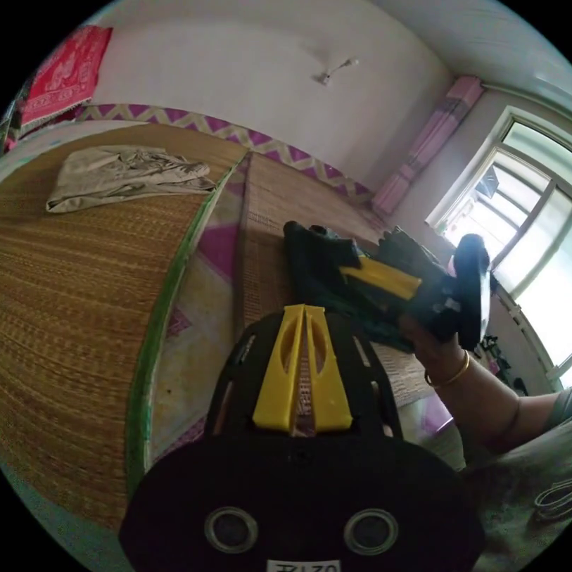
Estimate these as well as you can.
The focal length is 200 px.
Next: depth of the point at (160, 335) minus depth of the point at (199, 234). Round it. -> Close to -17 centimetres.
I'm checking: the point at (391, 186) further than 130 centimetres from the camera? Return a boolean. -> true
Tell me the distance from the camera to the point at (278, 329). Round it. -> About 10 centimetres.
